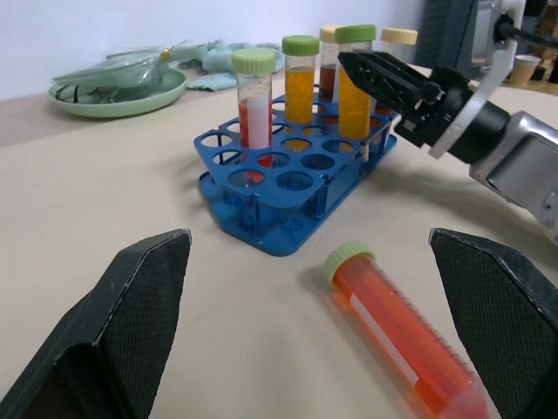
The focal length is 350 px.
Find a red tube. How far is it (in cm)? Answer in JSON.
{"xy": [398, 328], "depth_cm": 17.9}
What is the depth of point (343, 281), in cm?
20.7
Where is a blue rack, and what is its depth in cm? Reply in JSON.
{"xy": [288, 188], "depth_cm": 26.0}
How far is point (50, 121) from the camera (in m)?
0.455
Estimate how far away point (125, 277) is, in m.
0.067
